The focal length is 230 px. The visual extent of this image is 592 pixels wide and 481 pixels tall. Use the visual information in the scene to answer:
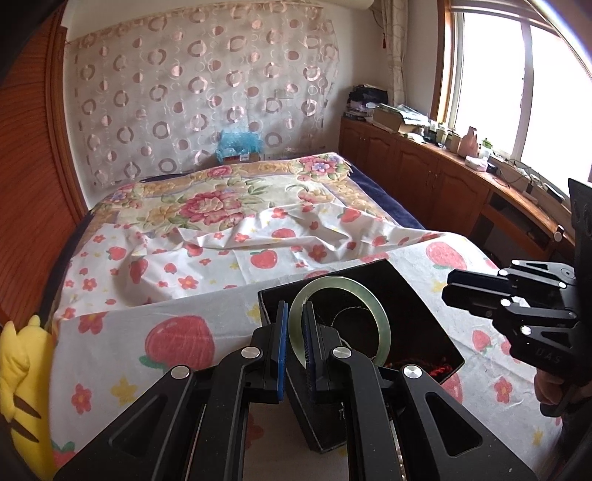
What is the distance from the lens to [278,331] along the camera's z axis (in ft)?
0.306

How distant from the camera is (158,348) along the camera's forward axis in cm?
18.1

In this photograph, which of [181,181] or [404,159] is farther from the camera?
[404,159]

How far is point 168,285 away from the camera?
48.8 cm

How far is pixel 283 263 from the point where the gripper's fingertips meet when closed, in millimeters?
518

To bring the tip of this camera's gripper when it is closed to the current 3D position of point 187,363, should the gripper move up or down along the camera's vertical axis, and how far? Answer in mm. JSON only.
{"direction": "down", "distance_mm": 68}

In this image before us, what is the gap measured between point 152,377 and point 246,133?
6.297ft

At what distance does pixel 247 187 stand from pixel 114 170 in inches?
54.54

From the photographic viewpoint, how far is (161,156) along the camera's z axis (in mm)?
1519

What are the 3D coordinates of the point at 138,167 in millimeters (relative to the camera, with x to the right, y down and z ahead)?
(-1316, -705, 1474)

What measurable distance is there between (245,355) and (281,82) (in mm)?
2017

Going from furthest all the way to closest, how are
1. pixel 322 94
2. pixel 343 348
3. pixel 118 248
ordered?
pixel 322 94 > pixel 118 248 > pixel 343 348

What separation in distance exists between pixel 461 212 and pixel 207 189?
1.411 m

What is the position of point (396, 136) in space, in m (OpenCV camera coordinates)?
(0.729, -0.836, 1.388)

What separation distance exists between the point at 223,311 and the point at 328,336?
6.35 inches

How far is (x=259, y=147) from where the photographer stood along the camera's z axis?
1.747 meters

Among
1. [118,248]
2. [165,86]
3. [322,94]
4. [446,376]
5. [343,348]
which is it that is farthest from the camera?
[322,94]

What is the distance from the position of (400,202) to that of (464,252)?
4.489 ft

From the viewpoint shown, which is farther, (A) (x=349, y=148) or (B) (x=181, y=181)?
(A) (x=349, y=148)

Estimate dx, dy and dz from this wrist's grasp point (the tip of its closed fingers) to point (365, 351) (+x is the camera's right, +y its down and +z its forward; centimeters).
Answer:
(6.3, 5.5, 5.5)

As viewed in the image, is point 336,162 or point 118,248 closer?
point 118,248

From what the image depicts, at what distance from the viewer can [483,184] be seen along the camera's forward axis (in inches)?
34.59

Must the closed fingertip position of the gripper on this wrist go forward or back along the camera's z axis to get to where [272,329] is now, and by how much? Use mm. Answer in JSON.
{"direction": "back", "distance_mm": 34}

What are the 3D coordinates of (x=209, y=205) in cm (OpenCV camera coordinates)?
(-36.9, -19.8, 91.4)

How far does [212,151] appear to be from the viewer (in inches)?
66.96

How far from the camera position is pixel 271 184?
1.066m

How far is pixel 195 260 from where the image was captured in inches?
24.81
